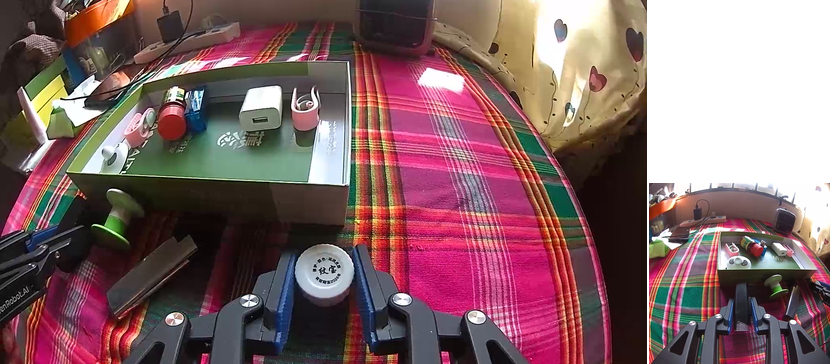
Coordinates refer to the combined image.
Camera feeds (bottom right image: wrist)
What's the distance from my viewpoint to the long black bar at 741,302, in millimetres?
99 millimetres
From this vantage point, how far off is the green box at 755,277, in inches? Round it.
5 inches
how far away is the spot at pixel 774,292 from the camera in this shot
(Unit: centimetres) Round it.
12 centimetres
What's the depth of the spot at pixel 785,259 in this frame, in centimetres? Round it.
21 centimetres
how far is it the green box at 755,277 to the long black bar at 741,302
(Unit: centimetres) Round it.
5 centimetres
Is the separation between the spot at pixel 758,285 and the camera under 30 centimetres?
Yes
